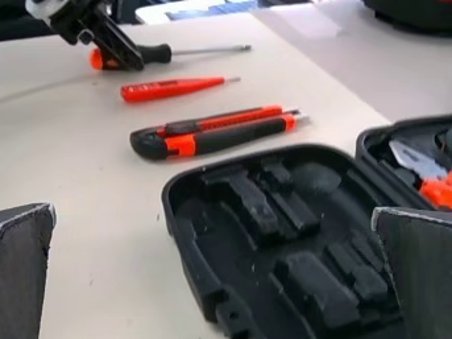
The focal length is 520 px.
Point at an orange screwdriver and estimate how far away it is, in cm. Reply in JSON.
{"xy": [139, 92], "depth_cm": 46.1}
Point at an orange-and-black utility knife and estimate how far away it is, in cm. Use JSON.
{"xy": [197, 136], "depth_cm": 39.8}
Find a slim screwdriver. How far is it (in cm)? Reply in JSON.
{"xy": [162, 53], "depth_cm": 51.5}
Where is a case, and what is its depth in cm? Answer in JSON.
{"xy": [270, 227], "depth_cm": 29.9}
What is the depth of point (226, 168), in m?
0.35
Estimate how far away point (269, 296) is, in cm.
27.0
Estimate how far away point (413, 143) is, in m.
0.36
